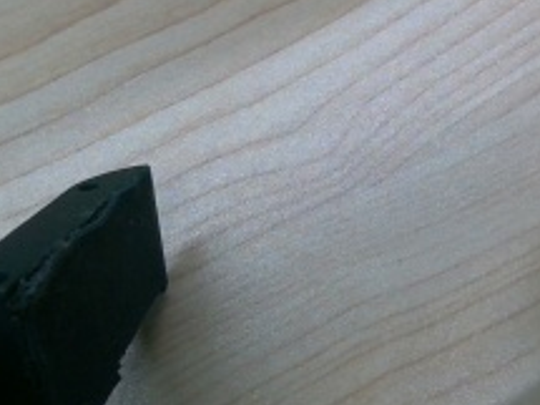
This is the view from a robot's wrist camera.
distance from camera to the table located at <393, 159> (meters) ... 0.11
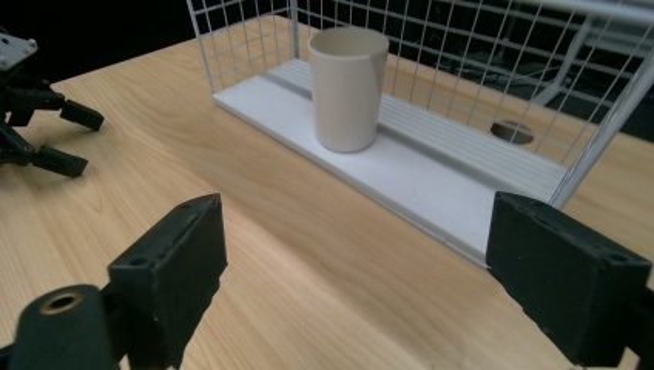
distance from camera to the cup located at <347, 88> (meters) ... 0.29
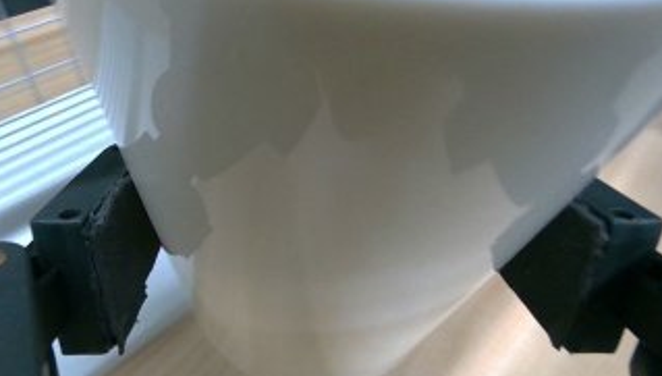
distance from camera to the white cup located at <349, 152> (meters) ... 0.05
